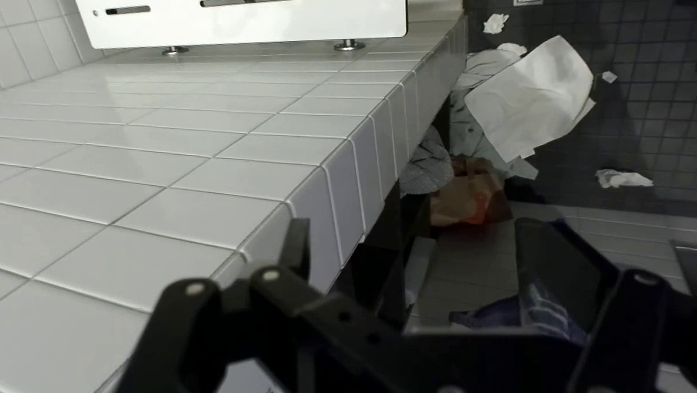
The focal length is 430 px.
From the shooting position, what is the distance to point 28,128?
0.712 metres

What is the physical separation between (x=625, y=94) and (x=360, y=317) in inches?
53.87

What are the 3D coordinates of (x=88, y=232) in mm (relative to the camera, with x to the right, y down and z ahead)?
(-238, 32, 391)

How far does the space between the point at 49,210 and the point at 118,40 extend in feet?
2.799

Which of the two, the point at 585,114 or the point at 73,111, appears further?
the point at 585,114

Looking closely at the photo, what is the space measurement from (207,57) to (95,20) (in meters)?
0.313

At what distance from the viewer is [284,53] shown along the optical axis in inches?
40.10

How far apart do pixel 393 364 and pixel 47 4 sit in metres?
1.454

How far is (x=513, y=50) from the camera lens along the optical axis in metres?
1.215

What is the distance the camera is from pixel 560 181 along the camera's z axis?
1.376m

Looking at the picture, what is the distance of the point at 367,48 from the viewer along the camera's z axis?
960mm

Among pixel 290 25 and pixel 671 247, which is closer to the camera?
pixel 290 25

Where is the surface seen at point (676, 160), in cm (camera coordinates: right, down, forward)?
(94.3, -10.4, 122.6)

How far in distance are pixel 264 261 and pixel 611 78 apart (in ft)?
3.936

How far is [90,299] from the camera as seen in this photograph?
0.307 m

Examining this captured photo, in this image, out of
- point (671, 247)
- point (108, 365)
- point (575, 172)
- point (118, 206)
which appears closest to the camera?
point (108, 365)

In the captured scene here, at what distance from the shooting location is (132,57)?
1240 mm

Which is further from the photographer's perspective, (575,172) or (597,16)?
(575,172)

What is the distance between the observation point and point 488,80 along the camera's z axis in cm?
123.7

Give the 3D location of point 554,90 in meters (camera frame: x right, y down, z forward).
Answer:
(0.585, -0.301, 1.209)

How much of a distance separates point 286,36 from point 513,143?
78.1cm

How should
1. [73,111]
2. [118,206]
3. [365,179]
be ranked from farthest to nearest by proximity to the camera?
[73,111]
[365,179]
[118,206]

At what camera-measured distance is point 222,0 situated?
912 millimetres
